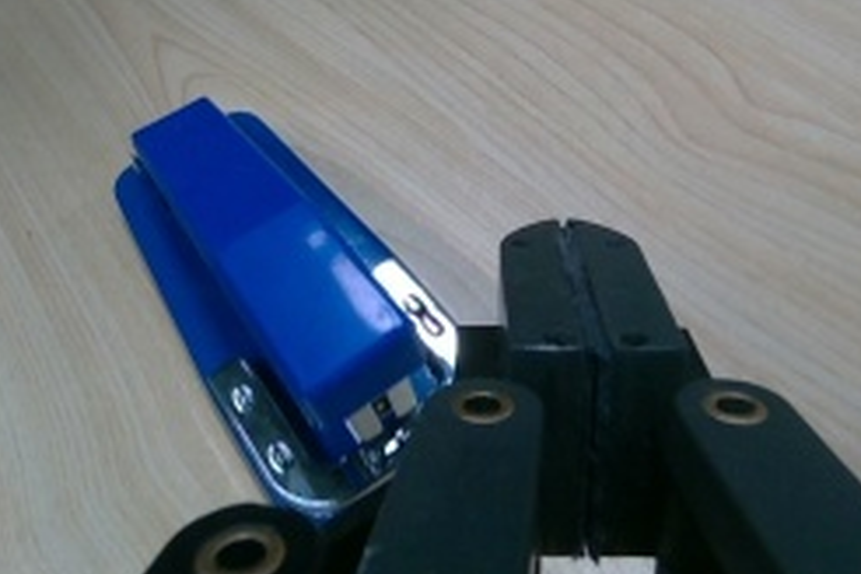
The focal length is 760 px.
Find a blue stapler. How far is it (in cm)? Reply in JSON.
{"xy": [316, 330], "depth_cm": 13.5}
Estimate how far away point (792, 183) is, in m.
0.216
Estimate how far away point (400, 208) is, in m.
0.222
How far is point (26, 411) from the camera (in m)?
0.191
